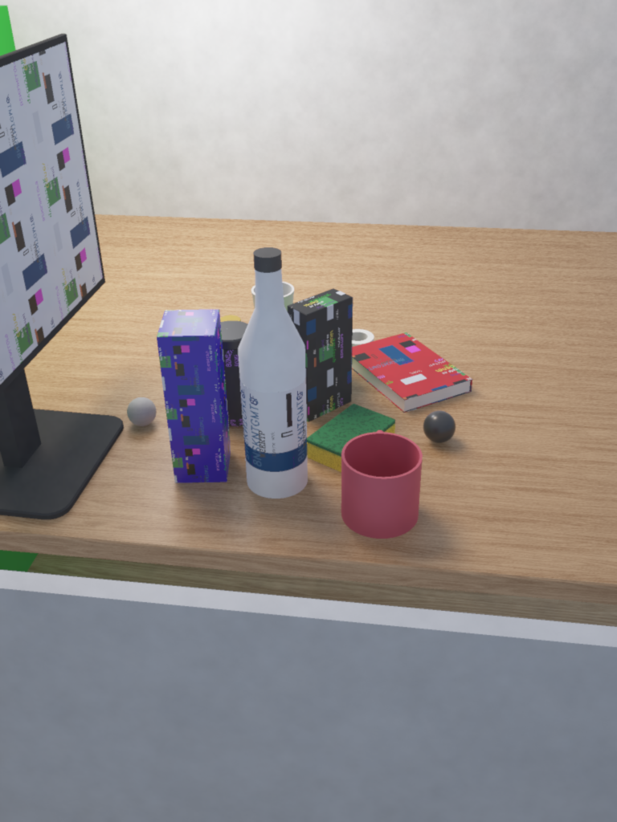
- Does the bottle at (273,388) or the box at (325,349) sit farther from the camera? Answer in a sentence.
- Given the bottle at (273,388) and the box at (325,349), the farther one from the lens is the box.
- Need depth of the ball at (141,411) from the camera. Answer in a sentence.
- From the viewpoint of this photo, the ball at (141,411) is 113 cm away.
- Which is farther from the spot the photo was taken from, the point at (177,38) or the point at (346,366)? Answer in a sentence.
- Checking the point at (177,38) against the point at (346,366), the farther from the camera turns out to be the point at (177,38).
